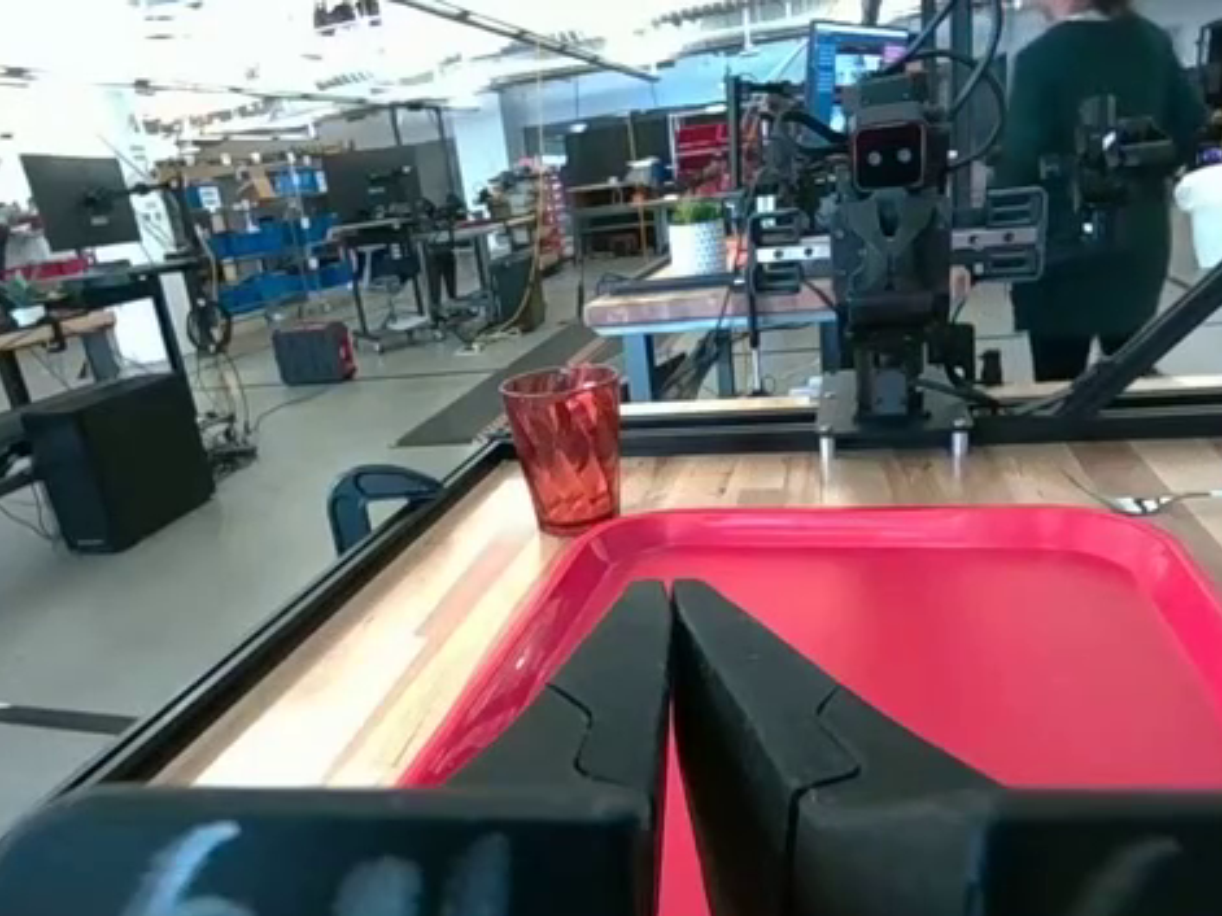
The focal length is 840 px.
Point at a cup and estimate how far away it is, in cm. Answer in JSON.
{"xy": [559, 400], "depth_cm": 60.7}
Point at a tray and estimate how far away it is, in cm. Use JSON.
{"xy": [1026, 624], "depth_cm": 43.2}
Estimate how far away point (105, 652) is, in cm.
251.3
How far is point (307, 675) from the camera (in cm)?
49.9
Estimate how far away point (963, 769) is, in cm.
6.0
